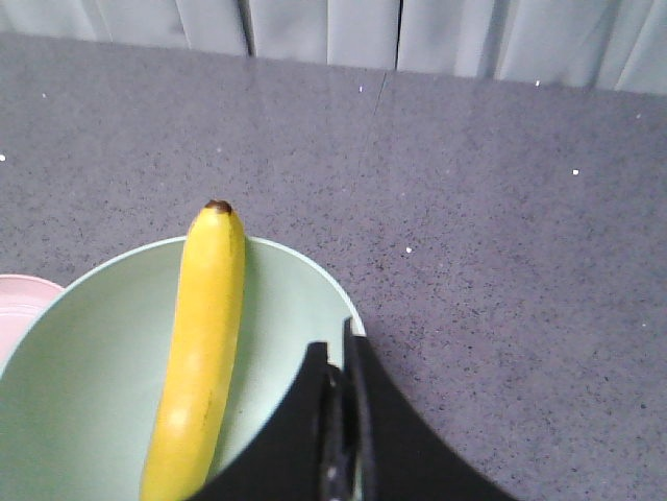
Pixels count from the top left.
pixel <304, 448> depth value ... 7.3 cm
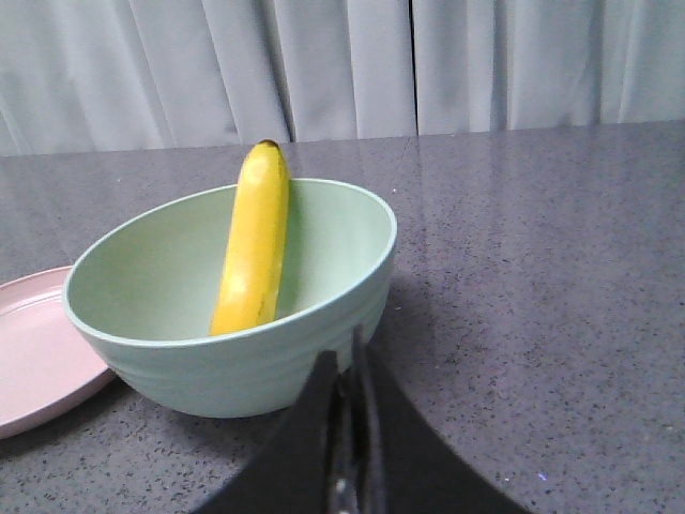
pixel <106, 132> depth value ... 89.8 cm
